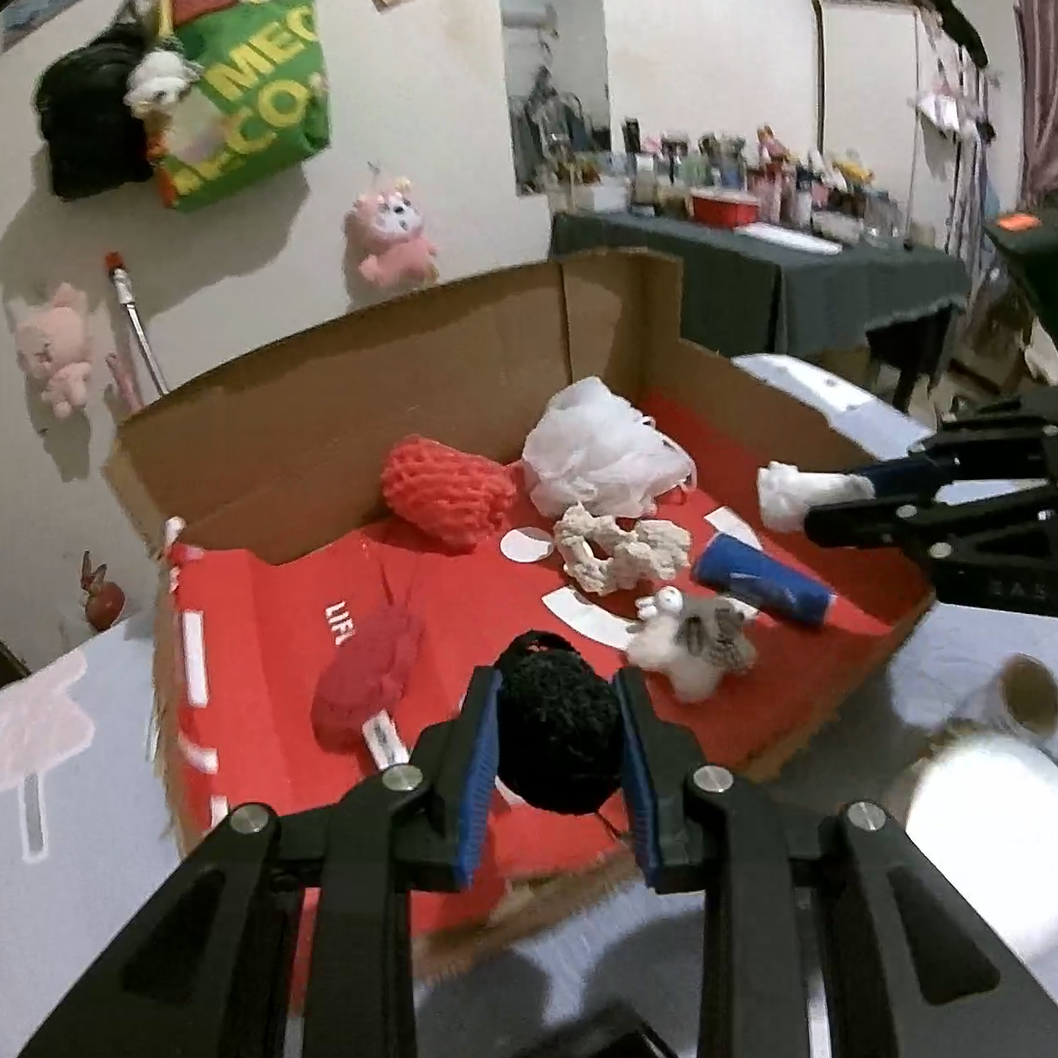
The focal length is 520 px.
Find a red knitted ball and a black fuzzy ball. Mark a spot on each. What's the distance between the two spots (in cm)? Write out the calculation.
Red knitted ball: at (445, 490), depth ≈ 28.0 cm
Black fuzzy ball: at (555, 737), depth ≈ 10.4 cm
Offset in the image plane ≈ 9.5 cm
Depth offset = 28.0 - 10.4 = 17.6 cm
Distance = √(offset in the image plane² + depth offset²) = √(9.5² + 17.6²) = 20.0 cm
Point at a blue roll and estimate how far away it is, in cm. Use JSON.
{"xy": [764, 577], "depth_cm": 25.4}
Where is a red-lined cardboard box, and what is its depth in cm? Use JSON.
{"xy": [471, 372], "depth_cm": 30.5}
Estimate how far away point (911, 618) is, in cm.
19.8
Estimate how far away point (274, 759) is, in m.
0.193
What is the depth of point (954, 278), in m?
1.093
